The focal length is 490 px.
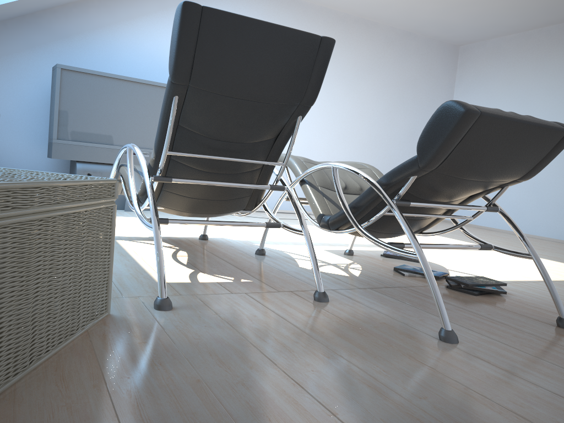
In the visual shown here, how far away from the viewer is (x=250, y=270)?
2.87 metres

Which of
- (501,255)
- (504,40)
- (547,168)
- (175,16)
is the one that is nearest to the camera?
(175,16)

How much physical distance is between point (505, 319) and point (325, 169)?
4.68ft

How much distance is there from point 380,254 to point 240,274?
5.30 feet

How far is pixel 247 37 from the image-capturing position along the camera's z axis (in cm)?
211

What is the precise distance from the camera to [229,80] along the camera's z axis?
217 cm

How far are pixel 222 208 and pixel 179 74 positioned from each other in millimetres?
885

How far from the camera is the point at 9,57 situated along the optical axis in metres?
5.17

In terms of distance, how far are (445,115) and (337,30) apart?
5479 millimetres

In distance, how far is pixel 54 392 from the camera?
1.21m

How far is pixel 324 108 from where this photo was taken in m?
7.06

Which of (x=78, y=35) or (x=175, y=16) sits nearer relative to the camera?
(x=175, y=16)

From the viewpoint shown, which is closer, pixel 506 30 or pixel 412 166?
pixel 412 166

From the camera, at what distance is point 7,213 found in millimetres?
1125

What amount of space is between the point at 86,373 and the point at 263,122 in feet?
4.76

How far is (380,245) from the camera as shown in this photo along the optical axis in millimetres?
2273

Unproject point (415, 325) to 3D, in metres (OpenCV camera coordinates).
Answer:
(0.57, 0.48, 2.08)

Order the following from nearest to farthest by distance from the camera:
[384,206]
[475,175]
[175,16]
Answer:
1. [175,16]
2. [475,175]
3. [384,206]

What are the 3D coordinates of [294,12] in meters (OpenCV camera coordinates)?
(0.17, -2.70, 6.65)

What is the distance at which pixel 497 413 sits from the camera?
1326mm

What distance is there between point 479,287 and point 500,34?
590 centimetres

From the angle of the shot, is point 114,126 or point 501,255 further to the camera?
point 114,126

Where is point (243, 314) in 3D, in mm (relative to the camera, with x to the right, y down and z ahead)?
(-157, 421, 2001)
